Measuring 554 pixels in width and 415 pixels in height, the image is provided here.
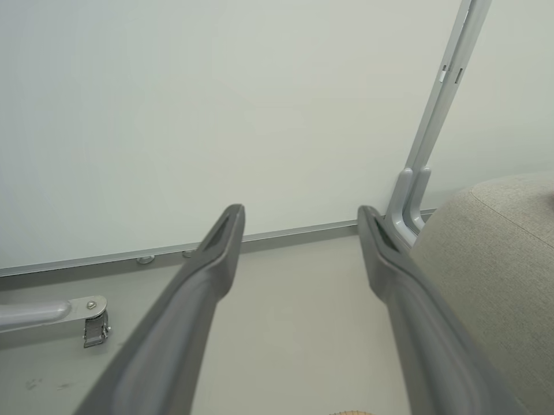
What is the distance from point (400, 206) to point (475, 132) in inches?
11.73

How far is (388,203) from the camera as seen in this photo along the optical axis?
80.5 cm

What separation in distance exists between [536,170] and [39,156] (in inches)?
56.68

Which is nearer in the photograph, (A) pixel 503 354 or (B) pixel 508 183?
(A) pixel 503 354

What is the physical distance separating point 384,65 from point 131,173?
21.16 inches

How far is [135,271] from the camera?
0.68m

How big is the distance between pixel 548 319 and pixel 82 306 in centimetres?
71.8

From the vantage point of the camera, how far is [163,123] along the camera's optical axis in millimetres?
491

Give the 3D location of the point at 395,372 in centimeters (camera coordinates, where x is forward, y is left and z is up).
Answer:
(52.9, -22.7, -31.6)

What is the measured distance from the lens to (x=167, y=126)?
1.629 feet

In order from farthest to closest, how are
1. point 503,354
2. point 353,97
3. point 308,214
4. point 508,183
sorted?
point 308,214 > point 353,97 > point 508,183 > point 503,354

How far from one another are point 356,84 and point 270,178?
269mm

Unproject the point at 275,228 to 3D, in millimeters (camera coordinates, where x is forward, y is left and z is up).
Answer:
(718, 2, -52)

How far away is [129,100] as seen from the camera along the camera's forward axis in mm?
454

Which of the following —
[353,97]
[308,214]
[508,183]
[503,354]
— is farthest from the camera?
[308,214]

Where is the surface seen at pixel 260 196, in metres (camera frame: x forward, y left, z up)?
(0.645, 0.036, 0.026)

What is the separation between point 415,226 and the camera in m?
0.82

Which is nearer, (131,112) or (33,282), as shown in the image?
(131,112)

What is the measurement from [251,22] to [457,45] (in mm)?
473

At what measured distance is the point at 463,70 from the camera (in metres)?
0.62

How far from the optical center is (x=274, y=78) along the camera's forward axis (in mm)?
505

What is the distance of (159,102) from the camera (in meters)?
0.47
